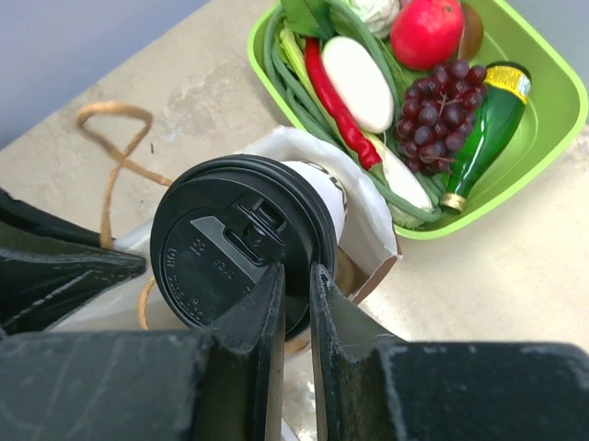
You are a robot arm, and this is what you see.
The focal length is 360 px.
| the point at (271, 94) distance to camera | 16.8 inches |
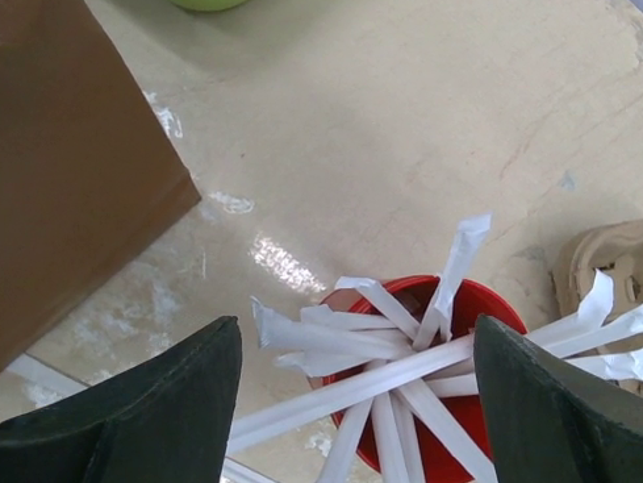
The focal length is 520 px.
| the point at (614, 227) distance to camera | 14.0 inches |
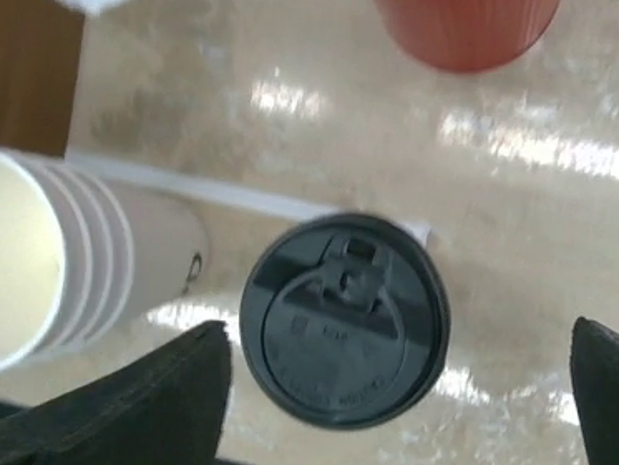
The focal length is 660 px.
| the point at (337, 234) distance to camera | 10.3 inches |
